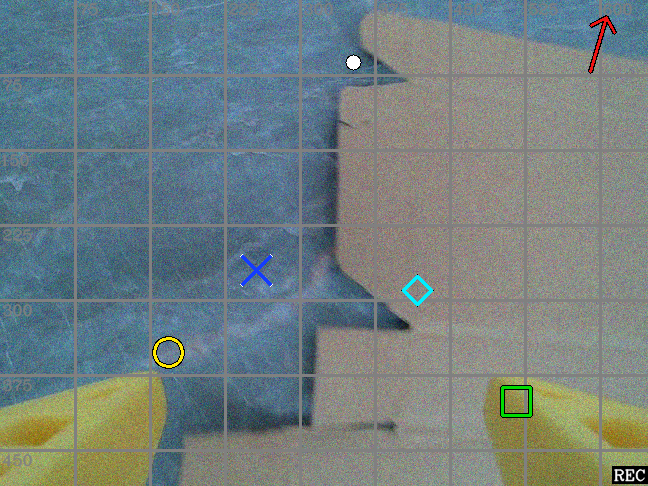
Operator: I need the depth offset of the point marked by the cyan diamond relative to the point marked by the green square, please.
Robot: Close to 14.2 centimetres.
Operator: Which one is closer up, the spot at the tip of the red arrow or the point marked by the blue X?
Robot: Pretty sure it's the point marked by the blue X.
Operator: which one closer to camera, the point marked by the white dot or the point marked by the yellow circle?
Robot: The nearer one is the point marked by the yellow circle.
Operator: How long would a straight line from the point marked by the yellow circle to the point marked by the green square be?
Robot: Best guess: 16.2 centimetres.
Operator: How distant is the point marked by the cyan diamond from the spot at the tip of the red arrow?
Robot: Roughly 27.7 centimetres in a straight line.
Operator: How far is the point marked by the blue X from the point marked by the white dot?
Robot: Around 15.1 centimetres.
